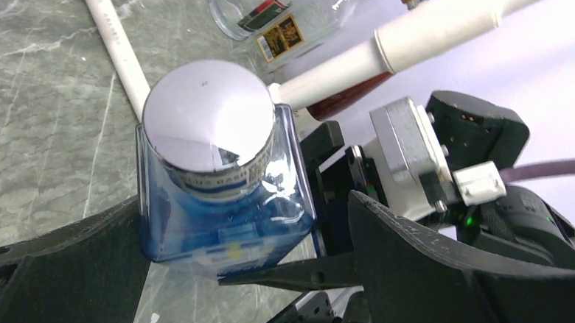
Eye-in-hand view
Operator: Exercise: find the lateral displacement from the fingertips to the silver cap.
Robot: 0.8 cm left.
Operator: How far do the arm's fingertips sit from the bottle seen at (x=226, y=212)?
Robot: ~4.7 cm.
